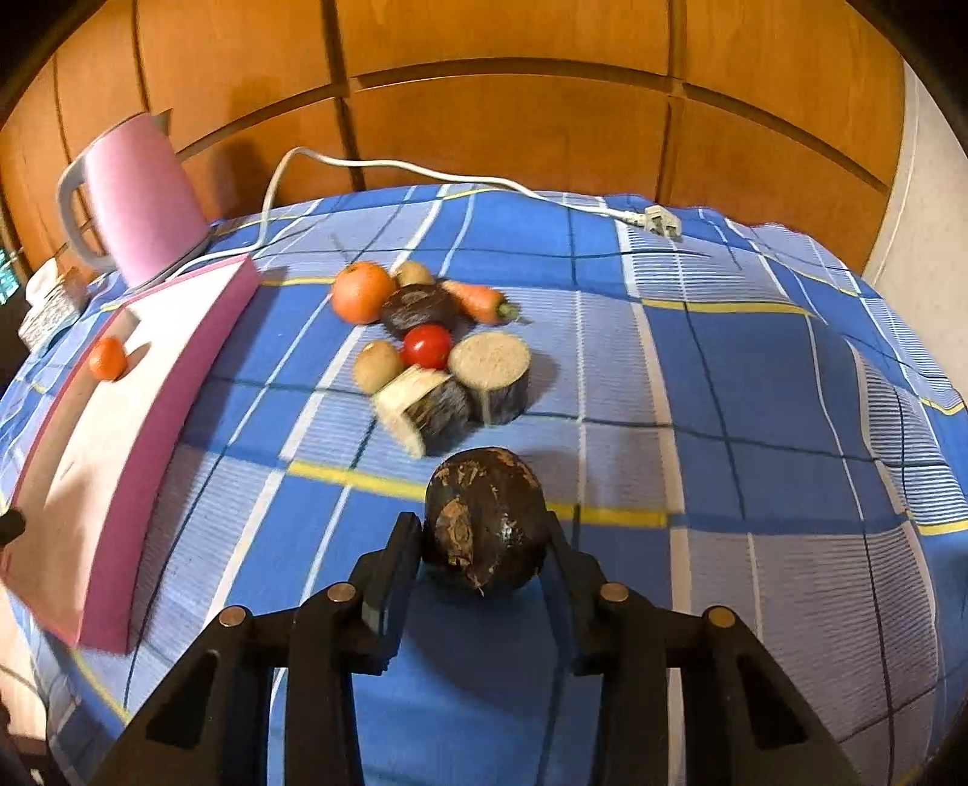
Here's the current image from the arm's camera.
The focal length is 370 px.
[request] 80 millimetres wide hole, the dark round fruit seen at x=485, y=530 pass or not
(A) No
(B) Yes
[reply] (B)
